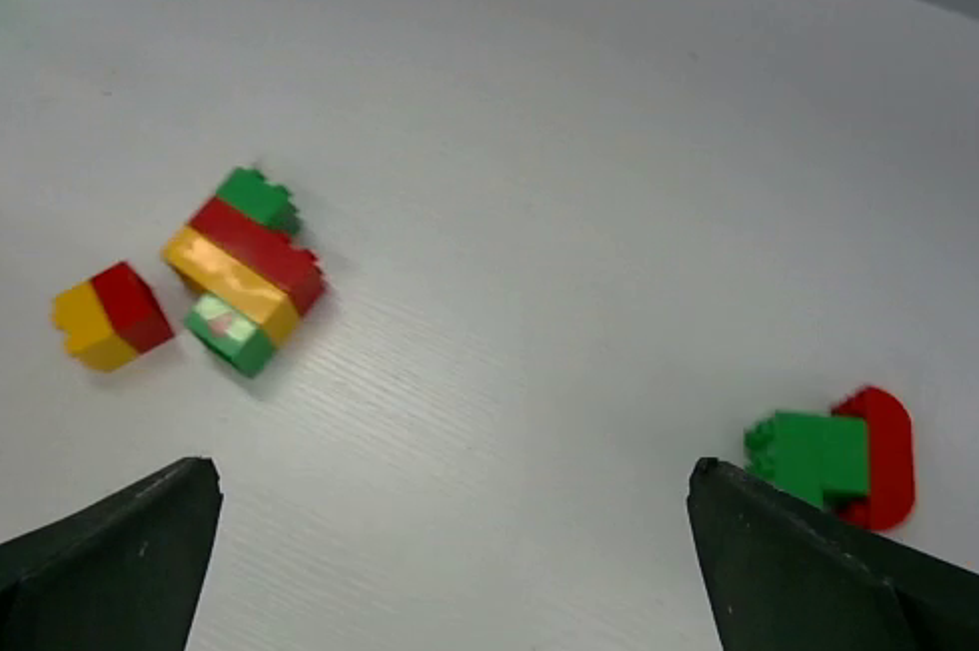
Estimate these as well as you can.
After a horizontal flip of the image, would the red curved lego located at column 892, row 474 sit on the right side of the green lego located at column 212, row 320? no
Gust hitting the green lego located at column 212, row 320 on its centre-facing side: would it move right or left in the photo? left
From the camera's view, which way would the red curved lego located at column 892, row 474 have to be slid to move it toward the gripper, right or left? left
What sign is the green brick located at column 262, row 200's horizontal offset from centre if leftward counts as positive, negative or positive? positive
